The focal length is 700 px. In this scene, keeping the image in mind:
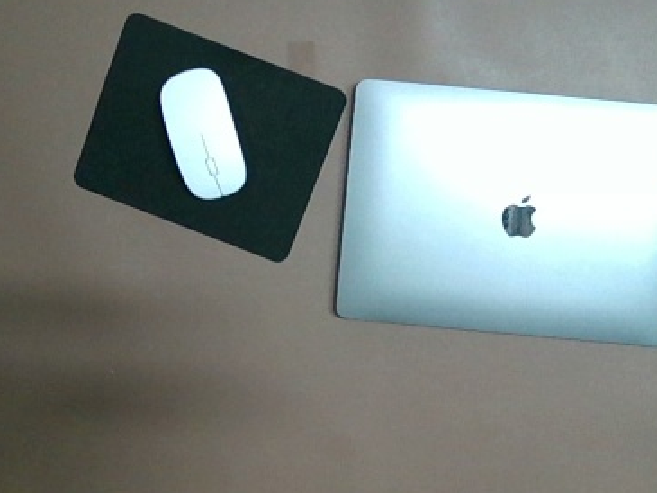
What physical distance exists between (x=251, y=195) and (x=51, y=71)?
8.27 inches

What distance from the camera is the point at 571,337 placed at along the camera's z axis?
628mm

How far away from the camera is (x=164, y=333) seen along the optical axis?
2.102ft

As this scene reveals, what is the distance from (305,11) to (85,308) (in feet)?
1.094

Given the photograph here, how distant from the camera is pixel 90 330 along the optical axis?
2.104ft

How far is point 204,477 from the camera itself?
652 millimetres

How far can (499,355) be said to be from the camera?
25.06 inches

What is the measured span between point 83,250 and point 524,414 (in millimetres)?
433

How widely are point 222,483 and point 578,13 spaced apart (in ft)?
1.743

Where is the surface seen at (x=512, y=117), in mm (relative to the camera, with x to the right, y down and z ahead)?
(158, -111, 610)

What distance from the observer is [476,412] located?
64.2 centimetres

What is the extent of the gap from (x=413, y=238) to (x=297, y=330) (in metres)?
0.134

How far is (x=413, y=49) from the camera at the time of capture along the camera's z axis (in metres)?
0.614

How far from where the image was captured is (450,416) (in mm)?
643

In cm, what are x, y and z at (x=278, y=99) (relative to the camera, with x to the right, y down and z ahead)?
(-4.5, -12.9, 61.9)

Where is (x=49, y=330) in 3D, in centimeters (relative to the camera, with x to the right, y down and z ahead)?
(-26.1, 7.8, 64.2)

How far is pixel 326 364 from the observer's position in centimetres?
64.0

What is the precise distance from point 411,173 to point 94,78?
0.294m
